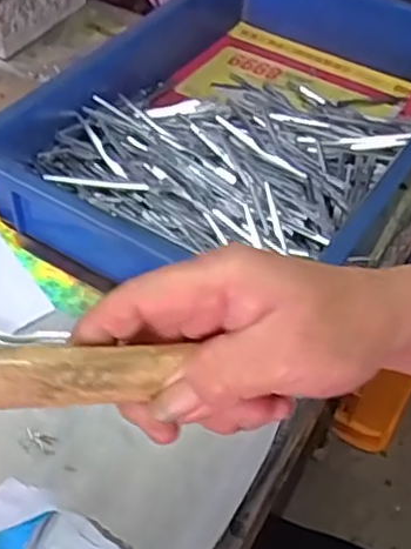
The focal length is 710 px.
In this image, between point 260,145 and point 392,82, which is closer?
point 260,145

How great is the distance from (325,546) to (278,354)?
1.074ft

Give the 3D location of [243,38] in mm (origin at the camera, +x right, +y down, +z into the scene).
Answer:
(40, -255, 782)

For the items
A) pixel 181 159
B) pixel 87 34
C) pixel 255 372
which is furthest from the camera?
pixel 87 34

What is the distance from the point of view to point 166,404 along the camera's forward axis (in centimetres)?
25.2

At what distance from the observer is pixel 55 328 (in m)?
0.503

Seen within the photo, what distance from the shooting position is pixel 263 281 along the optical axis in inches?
9.75

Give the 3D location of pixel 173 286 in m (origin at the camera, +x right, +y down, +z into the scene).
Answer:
(-0.011, 0.004, 0.247)

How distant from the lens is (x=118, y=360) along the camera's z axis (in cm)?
24.9

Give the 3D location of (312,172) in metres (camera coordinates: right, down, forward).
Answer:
(0.087, -0.083, 0.592)

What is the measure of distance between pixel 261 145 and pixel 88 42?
263 mm

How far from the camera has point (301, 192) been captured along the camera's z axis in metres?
0.575

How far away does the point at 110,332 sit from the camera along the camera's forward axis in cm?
25.1

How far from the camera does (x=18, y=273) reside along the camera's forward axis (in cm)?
53.2

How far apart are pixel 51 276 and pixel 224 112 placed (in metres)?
0.228

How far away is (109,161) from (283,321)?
1.217ft

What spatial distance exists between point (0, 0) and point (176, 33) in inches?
6.97

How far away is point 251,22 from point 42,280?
41.1 centimetres

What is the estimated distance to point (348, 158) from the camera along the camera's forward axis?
62.3 centimetres

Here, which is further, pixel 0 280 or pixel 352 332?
pixel 0 280

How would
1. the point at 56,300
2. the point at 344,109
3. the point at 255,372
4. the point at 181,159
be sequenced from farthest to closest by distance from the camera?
the point at 344,109
the point at 181,159
the point at 56,300
the point at 255,372

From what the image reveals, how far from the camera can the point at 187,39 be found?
730 mm

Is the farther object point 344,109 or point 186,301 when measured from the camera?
point 344,109
